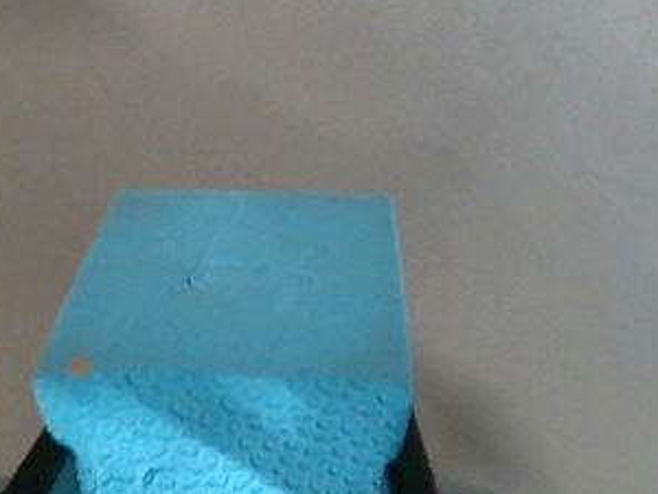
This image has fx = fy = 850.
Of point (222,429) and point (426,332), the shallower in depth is point (222,429).
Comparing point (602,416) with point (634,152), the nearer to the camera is point (634,152).
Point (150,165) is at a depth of 35.6 centimeters.
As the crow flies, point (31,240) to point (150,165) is 6.3 centimeters.
